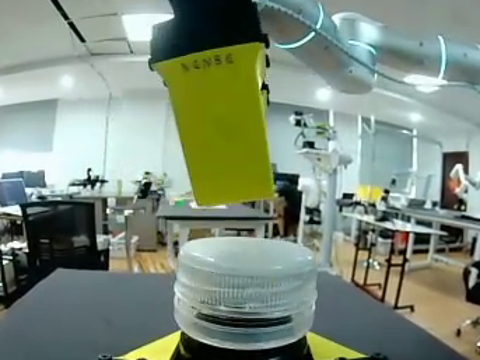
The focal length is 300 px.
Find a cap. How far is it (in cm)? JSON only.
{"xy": [246, 290], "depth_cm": 7.4}
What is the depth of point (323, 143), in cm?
225.5
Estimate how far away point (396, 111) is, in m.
4.39
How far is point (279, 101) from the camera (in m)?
4.66
